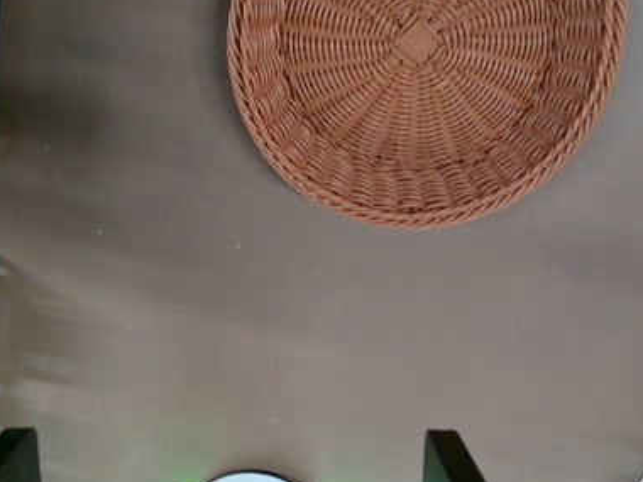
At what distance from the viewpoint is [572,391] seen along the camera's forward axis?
697 mm

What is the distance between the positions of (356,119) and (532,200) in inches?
7.09

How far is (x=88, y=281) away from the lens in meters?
0.65

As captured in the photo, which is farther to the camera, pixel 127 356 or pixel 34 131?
pixel 127 356

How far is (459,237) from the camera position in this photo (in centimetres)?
62.3

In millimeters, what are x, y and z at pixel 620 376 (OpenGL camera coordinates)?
(304, -138, -687)

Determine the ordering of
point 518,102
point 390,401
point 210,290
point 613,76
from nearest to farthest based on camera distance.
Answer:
point 613,76 < point 518,102 < point 210,290 < point 390,401

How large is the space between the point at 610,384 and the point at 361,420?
259mm

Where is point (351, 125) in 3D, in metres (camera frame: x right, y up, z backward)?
(0.025, 0.099, -0.564)

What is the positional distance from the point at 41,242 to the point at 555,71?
49.4 centimetres

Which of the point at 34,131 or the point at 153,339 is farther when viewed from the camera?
the point at 153,339

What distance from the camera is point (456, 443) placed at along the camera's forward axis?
5.54 inches

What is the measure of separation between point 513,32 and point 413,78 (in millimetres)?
84

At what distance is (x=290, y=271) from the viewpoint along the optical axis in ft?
2.10

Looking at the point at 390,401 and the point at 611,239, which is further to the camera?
the point at 390,401

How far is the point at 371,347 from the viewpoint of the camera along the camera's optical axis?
2.226 feet

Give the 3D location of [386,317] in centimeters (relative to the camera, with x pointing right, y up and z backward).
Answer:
(6.4, -7.6, -66.3)

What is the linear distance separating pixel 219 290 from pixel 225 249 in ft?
0.15

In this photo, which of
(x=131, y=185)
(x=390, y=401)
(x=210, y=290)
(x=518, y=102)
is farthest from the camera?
(x=390, y=401)

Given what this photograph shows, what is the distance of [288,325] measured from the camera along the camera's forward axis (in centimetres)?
66.9

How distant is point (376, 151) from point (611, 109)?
0.662ft

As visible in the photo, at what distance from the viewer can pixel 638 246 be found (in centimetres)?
62.4

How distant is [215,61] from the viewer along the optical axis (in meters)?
0.55
